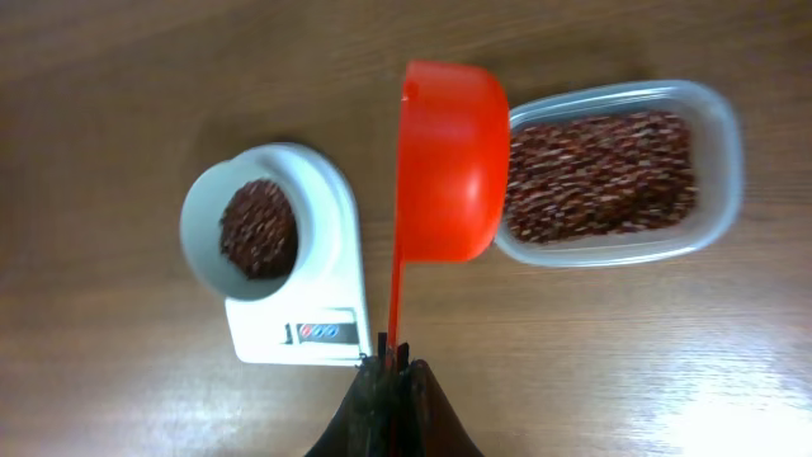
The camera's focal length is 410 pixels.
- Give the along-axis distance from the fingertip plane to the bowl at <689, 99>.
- 20.1 cm
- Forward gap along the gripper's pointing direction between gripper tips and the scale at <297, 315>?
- 26.9 cm
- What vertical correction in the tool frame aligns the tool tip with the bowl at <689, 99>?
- 3.8 cm up
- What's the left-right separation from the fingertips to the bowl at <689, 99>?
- 18.2 cm to the right
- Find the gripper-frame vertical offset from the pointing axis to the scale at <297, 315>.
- 18.1 cm down
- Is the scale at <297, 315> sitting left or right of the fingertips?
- Left
